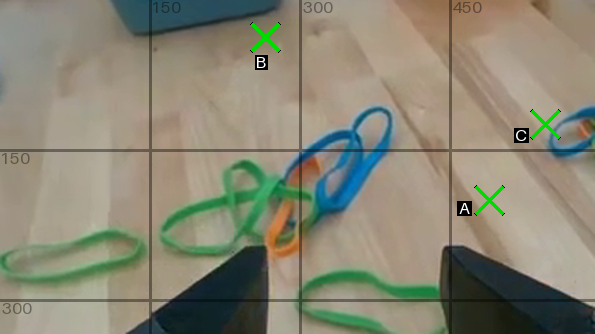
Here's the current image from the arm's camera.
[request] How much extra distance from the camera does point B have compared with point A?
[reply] 15.1 centimeters
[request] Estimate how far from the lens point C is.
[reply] 33.3 centimeters
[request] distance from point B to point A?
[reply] 23.2 centimeters
